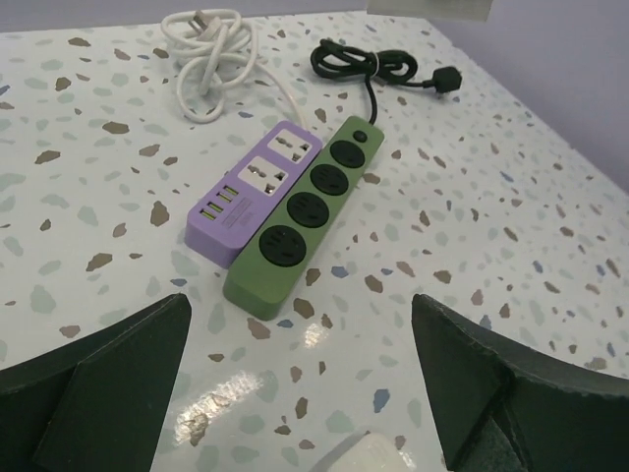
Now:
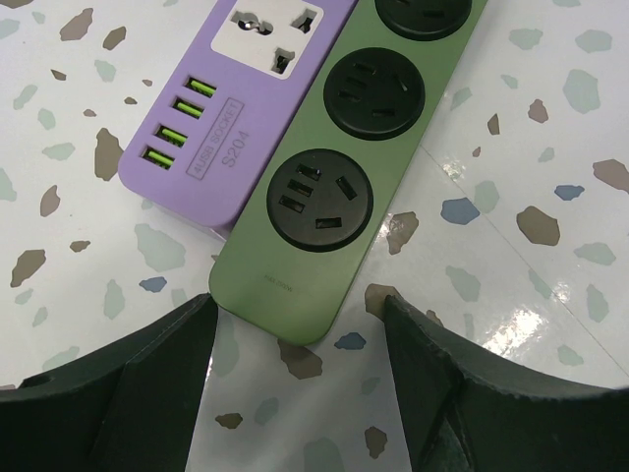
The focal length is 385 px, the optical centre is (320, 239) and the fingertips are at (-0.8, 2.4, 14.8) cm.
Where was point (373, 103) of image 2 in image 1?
[308, 212]
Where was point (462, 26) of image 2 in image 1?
[344, 193]
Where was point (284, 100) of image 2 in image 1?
[269, 204]
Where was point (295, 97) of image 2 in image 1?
[274, 203]
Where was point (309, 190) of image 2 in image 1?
[279, 240]
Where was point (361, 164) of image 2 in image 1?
[302, 235]
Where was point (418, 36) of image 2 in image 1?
[327, 192]
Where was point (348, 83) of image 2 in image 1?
[298, 202]
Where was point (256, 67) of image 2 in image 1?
[257, 188]
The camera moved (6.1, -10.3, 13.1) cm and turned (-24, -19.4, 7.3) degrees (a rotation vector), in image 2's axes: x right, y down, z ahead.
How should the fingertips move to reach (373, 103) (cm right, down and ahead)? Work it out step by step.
Match in image 1: (308, 212)
Lens distortion: small
Corrected for the turn = (308, 212) rotated by (24, 19.4, -7.3) degrees = (436, 19)
Parallax in y = 19 - 103 = -84 px
Pixels from centre = 19 - 239 = -220 px
Depth = (focal length * move down - pixels from centre * move ahead) / parallax = (385 * (-10.3) - (-220) * 13.1) / (-84) = (-3965.5 - (-2882)) / (-84) = -1083.5 / (-84) = 12.9 cm
Right of the camera = (x - centre x) * depth / focal length = (373 - 320) * 12.9 / 385 = 1.8 cm
Down from the camera = (y - centre y) * depth / focal length = (103 - 239) * 12.9 / 385 = -4.6 cm
Offset = (right, down, depth) - fingertips = (1.8, -4.6, 12.9) - (-0.8, 2.4, 14.8) = (2.6, -7.0, -1.9) cm
Between the fingers? no
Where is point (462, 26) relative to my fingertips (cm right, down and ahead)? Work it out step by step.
Match in image 1: (344, 193)
Lens distortion: too large to triangulate
Estimated depth ≈ 14.4 cm
Right of the camera ≈ 5.4 cm
Down from the camera ≈ -8.1 cm
Offset = (right, down, depth) - fingertips = (5.4, -8.1, 14.4) - (-0.8, 2.4, 14.8) = (6.2, -10.5, -0.4) cm
Between the fingers? no
